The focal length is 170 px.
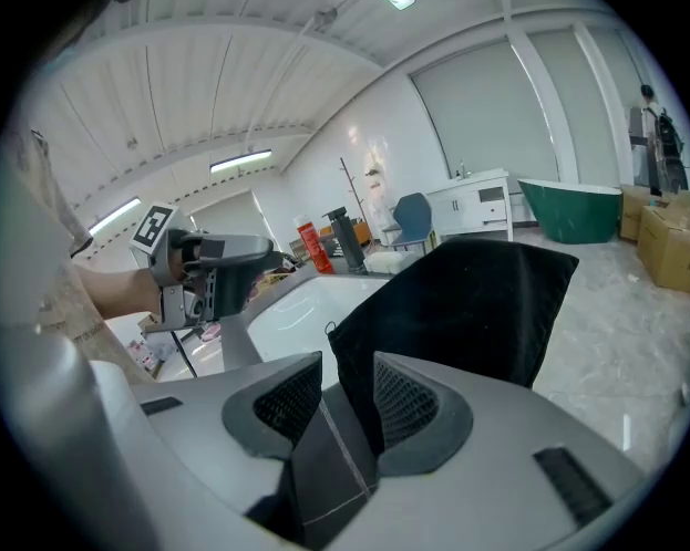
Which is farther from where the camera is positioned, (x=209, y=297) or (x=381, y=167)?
(x=381, y=167)

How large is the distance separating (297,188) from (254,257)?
5057 millimetres

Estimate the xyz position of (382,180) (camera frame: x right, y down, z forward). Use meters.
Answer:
(0.674, -1.708, 2.732)

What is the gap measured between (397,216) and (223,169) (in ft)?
13.058

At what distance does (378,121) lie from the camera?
2161 millimetres

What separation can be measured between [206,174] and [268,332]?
14.300ft

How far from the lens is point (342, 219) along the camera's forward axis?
17.32 inches

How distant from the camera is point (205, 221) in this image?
11.503ft

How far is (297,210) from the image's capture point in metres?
4.937

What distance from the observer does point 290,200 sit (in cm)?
477.3

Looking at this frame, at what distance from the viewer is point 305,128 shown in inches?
111.31

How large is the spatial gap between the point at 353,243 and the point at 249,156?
10.987 feet

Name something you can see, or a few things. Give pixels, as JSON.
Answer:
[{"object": "bag", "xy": [470, 315]}]

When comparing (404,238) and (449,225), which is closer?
(404,238)

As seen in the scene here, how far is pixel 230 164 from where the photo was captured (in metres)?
2.295

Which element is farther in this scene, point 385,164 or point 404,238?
point 385,164

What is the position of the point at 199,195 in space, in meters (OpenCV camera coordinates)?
(-3.696, -2.023, 3.223)

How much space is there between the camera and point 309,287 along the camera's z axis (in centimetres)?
61.4
